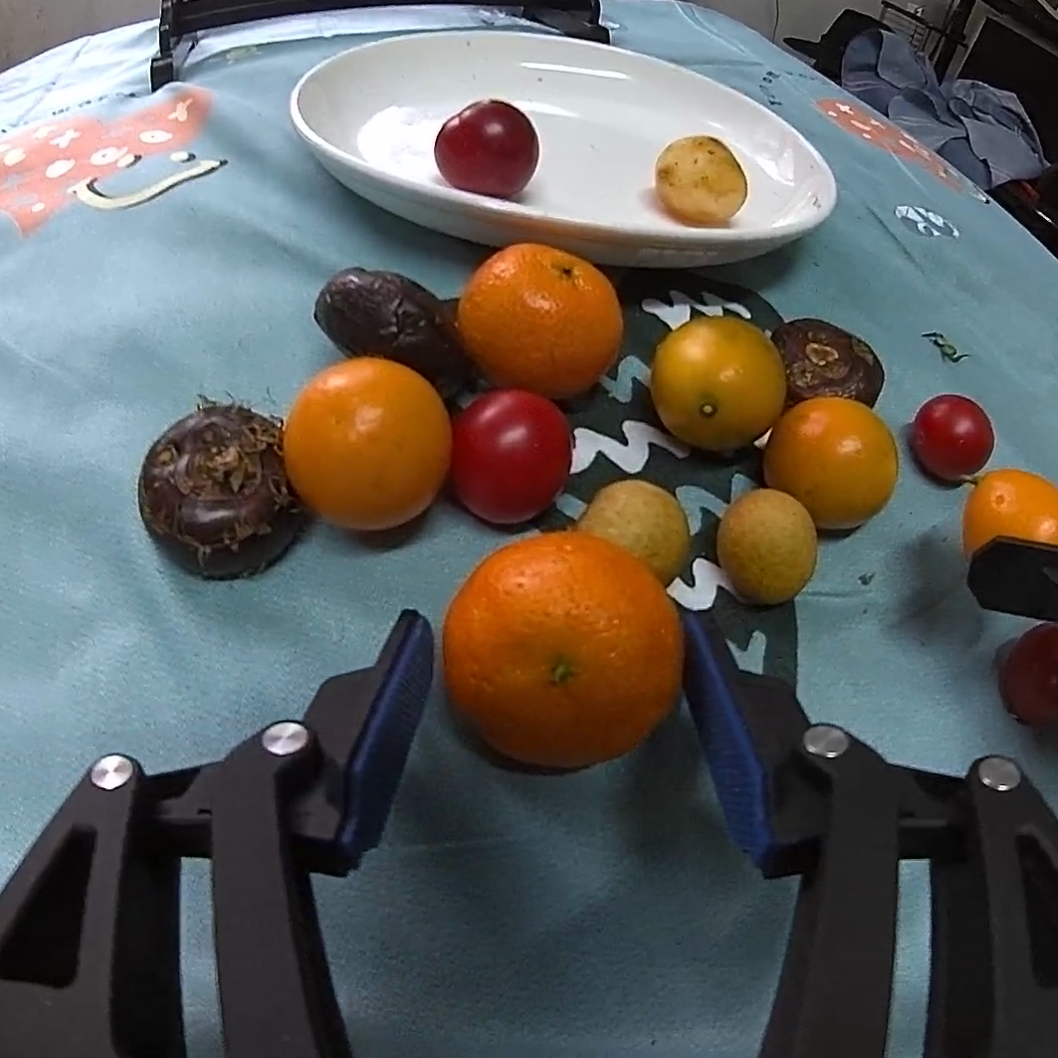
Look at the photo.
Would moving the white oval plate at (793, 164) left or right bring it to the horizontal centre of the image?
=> Left
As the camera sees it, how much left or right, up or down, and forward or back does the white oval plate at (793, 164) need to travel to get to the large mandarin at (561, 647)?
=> Left 12.2 cm, then down 18.4 cm, then back 17.5 cm
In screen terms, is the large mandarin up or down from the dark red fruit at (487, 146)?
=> Down
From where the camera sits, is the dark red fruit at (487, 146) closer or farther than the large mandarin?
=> Farther
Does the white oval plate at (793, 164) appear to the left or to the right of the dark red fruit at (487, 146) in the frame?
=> Right
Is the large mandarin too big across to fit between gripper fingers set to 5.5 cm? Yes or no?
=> No
